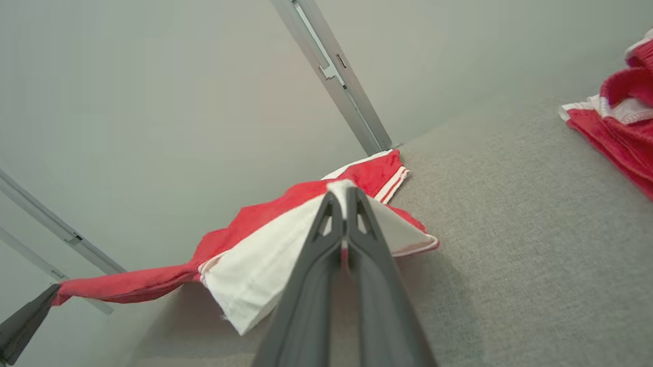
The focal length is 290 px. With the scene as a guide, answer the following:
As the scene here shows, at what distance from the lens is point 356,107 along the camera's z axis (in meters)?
0.713

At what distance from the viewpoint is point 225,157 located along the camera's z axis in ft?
2.632

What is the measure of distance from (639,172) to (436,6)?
547 millimetres

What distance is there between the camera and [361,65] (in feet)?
2.177

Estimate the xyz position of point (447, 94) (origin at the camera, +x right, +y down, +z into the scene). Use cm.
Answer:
(29.0, -21.2, 67.8)

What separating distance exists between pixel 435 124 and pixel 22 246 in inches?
48.19

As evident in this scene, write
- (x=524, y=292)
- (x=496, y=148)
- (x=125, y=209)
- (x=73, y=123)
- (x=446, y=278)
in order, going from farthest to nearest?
(x=125, y=209)
(x=73, y=123)
(x=496, y=148)
(x=446, y=278)
(x=524, y=292)

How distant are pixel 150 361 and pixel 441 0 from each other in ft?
2.575

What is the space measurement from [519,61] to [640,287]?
63.9cm

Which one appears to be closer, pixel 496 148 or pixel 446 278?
pixel 446 278

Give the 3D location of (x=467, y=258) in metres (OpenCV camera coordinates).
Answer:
(0.108, 0.057, 0.221)

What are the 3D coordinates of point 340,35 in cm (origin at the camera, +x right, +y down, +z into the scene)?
(3.3, -33.0, 63.4)

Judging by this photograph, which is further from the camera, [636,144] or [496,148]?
[496,148]

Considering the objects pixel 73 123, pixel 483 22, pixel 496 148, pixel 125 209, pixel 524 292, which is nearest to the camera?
pixel 524 292

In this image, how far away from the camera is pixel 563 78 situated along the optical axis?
0.341 m

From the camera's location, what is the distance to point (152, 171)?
0.837 meters

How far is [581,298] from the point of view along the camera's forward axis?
162mm

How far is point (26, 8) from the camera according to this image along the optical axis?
62.2 centimetres

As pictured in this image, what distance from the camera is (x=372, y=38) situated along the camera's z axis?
2.070 ft

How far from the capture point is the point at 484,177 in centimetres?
27.5

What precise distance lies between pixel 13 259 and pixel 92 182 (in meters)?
0.300

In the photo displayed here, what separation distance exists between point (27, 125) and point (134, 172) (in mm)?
301

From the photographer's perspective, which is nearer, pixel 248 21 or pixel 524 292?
pixel 524 292
